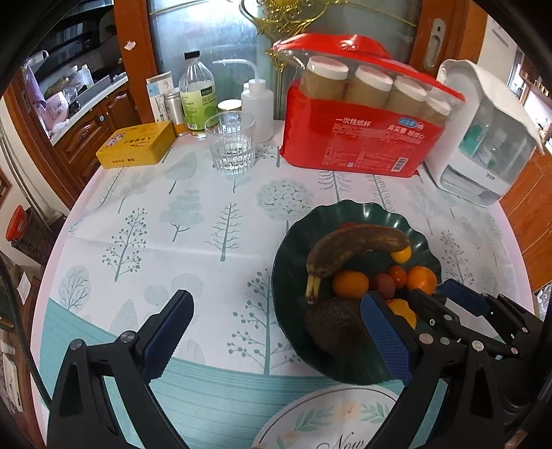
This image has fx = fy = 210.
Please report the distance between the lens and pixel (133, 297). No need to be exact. 23 centimetres
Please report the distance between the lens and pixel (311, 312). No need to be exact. 19 centimetres
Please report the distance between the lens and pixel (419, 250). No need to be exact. 26 centimetres
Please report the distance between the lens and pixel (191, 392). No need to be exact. 18 centimetres
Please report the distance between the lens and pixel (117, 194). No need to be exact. 32 centimetres
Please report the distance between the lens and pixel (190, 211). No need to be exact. 31 centimetres
